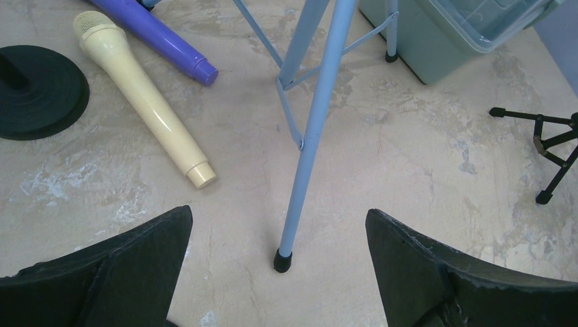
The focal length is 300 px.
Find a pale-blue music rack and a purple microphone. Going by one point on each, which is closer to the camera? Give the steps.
Pale-blue music rack: pixel (313, 129), depth: about 23.6 cm
Purple microphone: pixel (157, 41), depth: about 35.4 cm
Compare the depths: 23.6 < 35.4
Answer: pale-blue music rack
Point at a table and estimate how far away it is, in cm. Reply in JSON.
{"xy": [422, 170], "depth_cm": 42.8}
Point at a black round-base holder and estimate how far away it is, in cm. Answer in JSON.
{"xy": [37, 92], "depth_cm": 30.7}
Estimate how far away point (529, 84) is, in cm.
55.9
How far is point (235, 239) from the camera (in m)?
0.330
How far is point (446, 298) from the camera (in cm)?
7.3
